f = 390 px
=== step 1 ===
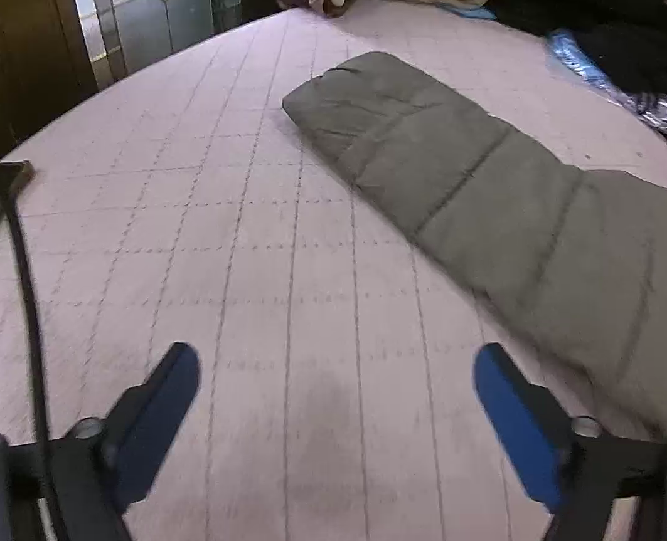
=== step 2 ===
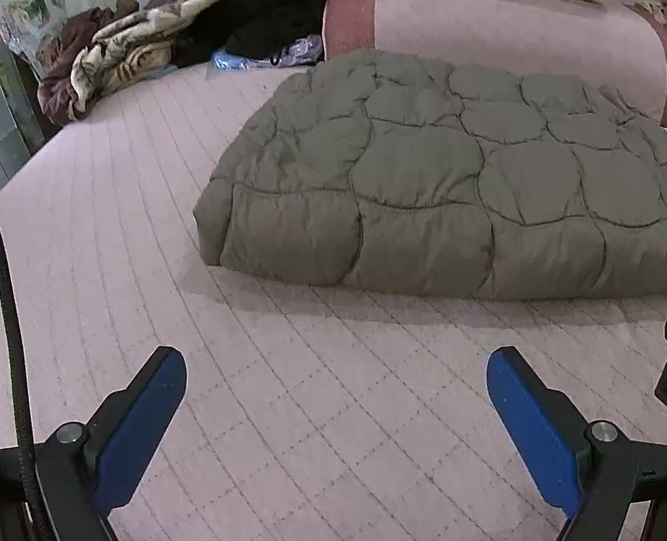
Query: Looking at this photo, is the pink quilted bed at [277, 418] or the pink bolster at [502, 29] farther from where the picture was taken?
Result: The pink bolster.
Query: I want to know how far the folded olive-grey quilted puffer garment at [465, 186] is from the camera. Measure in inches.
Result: 10.6 inches.
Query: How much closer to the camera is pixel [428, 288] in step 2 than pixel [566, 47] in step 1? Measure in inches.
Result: 3.8 inches.
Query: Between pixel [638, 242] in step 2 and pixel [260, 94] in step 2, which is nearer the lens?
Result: Pixel [638, 242] in step 2.
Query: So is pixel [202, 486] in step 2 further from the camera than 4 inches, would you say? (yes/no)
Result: Yes.
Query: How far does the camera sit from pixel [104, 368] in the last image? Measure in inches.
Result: 10.6 inches.
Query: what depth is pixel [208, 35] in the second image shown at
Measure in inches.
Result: 28.3 inches.
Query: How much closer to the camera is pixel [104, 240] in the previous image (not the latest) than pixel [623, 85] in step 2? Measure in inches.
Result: 12.6 inches.
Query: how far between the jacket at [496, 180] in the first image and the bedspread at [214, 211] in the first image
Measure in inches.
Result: 7.3 inches.
